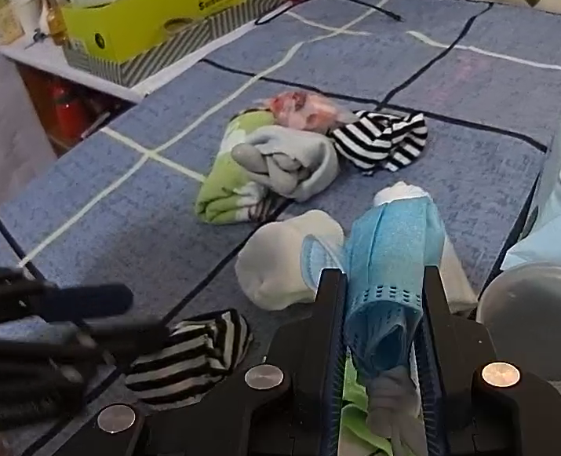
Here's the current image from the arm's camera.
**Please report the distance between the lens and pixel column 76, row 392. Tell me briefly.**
Depth: 164mm.

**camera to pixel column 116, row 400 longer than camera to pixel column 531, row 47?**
No

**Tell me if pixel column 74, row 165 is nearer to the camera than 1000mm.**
Yes

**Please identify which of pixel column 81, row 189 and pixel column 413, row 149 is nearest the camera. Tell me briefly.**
The nearer one is pixel column 413, row 149.

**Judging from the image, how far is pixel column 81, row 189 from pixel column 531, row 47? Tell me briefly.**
512mm or so.

